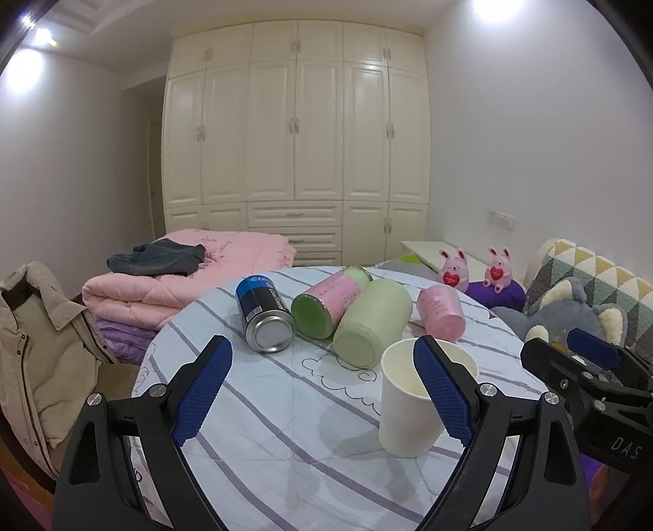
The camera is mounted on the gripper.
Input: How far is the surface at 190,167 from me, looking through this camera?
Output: I'd estimate 181.9 centimeters.
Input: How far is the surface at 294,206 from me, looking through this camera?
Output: I'd estimate 201.2 centimeters.
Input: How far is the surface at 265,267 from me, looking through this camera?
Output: I'd estimate 113.6 centimeters.
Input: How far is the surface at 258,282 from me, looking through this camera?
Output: I'd estimate 35.0 centimeters.
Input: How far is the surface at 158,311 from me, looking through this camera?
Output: I'd estimate 81.1 centimeters.
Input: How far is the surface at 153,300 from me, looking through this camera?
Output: I'd estimate 80.3 centimeters.
